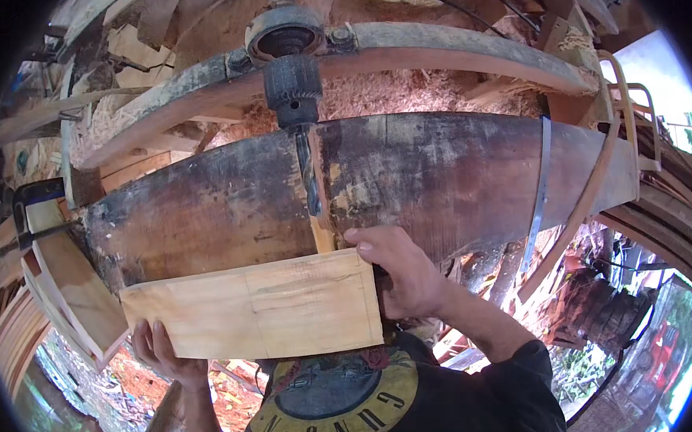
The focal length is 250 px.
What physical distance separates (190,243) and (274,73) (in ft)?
0.828

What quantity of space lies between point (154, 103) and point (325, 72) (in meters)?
0.261

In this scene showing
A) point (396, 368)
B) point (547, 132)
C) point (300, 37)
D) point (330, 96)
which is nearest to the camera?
point (300, 37)

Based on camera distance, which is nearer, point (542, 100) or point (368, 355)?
point (368, 355)

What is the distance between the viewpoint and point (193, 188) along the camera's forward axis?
11.38 inches

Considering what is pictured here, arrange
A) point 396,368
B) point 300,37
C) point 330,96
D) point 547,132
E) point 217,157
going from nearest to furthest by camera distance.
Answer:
1. point 300,37
2. point 396,368
3. point 217,157
4. point 547,132
5. point 330,96

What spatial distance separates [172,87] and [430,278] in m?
0.443

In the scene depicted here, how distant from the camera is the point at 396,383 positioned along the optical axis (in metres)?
0.226

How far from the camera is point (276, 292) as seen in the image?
0.832 ft

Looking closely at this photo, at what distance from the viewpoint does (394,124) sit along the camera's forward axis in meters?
0.305

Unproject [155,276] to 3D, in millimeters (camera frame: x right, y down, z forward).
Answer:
(-312, 90, 299)

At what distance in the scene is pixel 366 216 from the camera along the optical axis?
322 millimetres

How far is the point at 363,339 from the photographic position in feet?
0.830

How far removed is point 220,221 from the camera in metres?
0.301

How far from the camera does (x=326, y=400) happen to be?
21.2 centimetres

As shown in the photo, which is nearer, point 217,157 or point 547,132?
point 217,157

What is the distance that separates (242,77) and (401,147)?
240 mm

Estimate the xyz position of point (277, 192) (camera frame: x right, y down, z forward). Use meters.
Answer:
(-0.087, -0.031, 0.305)

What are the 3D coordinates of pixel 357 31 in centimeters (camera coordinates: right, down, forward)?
(1.5, -25.4, 26.3)

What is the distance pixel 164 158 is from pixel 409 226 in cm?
106.6

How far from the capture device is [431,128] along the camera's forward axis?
0.311m

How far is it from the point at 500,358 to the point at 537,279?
0.201 metres

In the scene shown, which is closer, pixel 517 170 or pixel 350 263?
pixel 350 263
